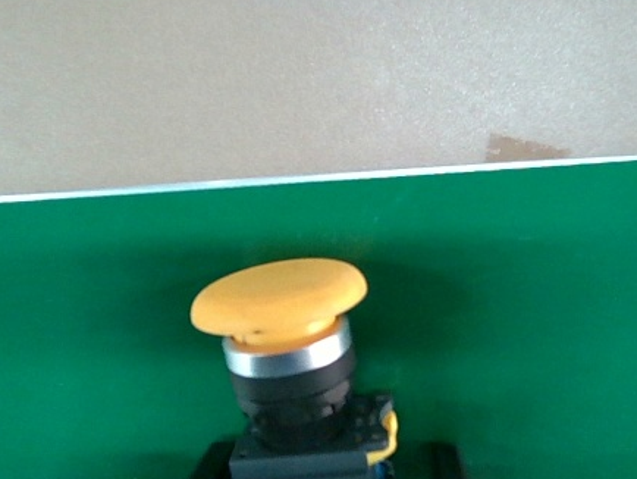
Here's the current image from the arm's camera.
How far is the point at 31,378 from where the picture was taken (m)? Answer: 0.164
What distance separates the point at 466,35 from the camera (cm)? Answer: 20.1
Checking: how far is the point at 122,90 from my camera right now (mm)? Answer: 225
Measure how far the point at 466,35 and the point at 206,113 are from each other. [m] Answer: 0.099
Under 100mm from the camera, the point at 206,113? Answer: no
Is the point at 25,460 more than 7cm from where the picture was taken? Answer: yes
